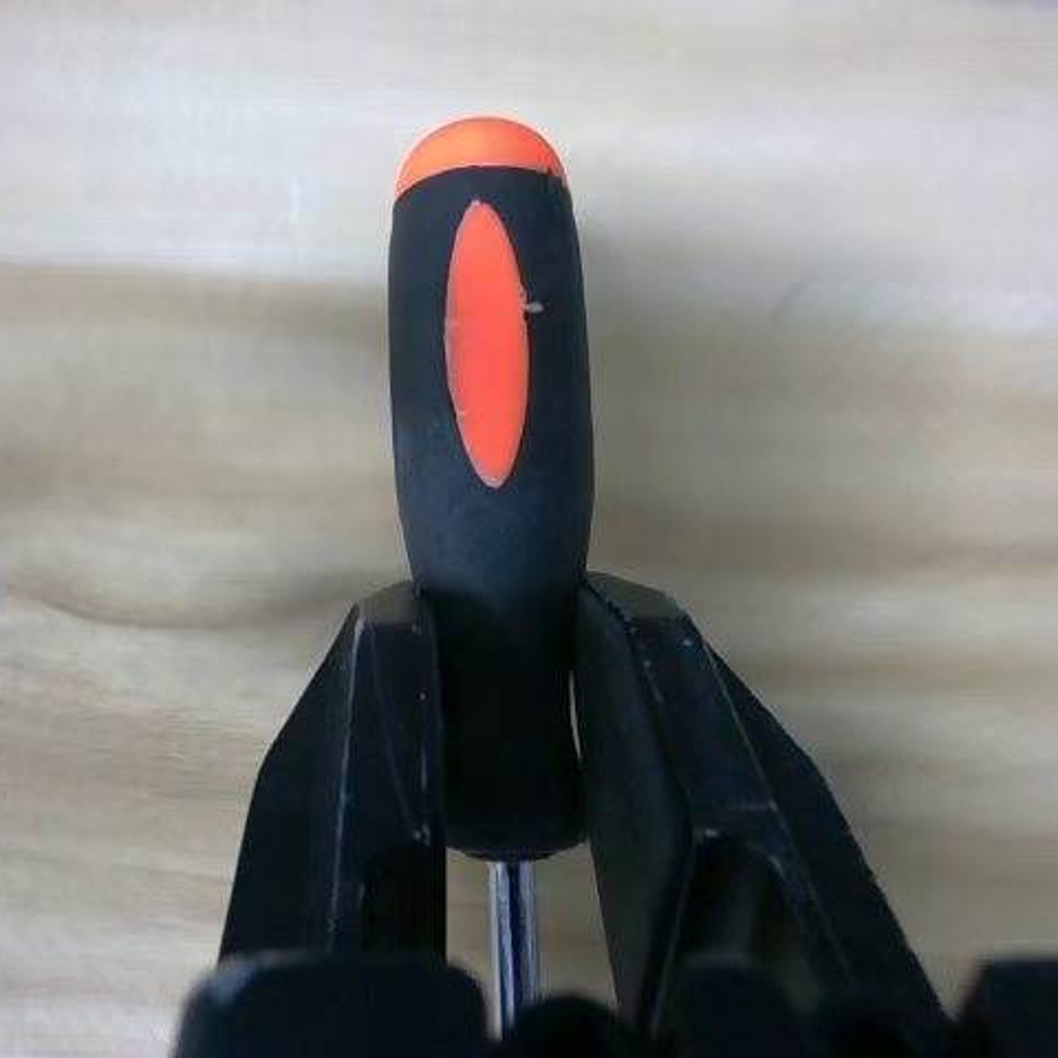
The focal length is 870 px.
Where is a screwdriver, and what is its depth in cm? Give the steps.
Position in the image: (490, 386)
Edge pixels: (414, 577), (585, 567)
Size in pixels = sqrt((585 - 414)**2 + (577 - 567)**2) = 171 px
Real size ~ 1.9 cm
Depth = focal length * real size / size in pixels = 870 * 1.9 / 171 = 9.7 cm
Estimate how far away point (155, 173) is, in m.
0.144
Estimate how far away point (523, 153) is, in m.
0.097
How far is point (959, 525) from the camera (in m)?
0.132
